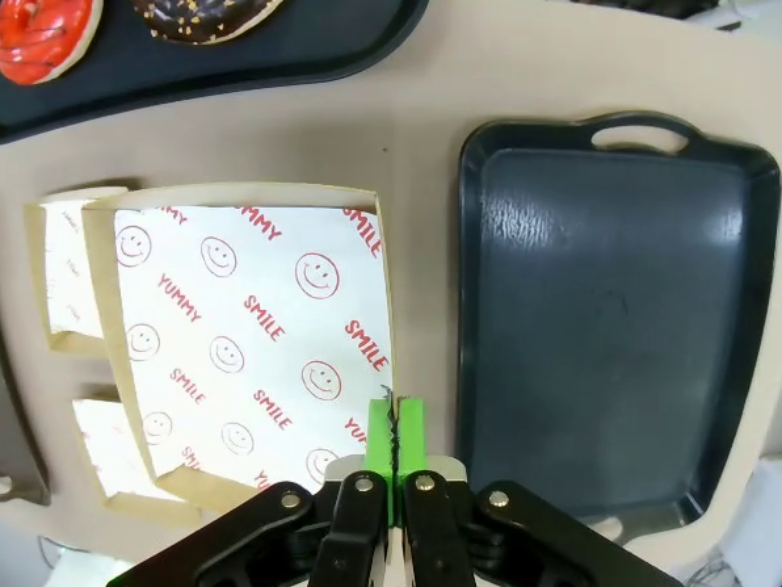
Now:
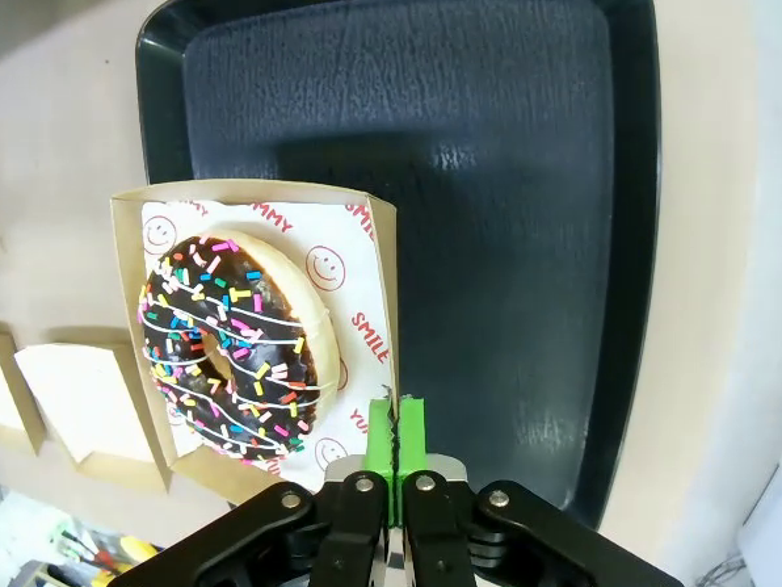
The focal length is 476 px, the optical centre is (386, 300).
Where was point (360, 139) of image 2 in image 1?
[611, 250]
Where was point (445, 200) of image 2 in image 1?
[655, 293]
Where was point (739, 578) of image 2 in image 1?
[721, 578]
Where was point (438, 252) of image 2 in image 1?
[646, 327]
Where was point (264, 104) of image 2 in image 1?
[547, 216]
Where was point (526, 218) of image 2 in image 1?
[695, 304]
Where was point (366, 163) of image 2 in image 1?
[613, 267]
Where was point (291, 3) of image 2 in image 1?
[578, 141]
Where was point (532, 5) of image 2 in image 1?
[714, 168]
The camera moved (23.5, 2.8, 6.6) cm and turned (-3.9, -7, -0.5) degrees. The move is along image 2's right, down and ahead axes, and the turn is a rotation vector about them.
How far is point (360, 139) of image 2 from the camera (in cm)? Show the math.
Same point in image 1: (611, 250)
Lens distortion: too large to triangulate
Depth by eye ≈ 25.4 cm
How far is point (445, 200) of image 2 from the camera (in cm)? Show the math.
Same point in image 1: (655, 293)
Lens distortion: too large to triangulate
Depth by eye ≈ 25.8 cm
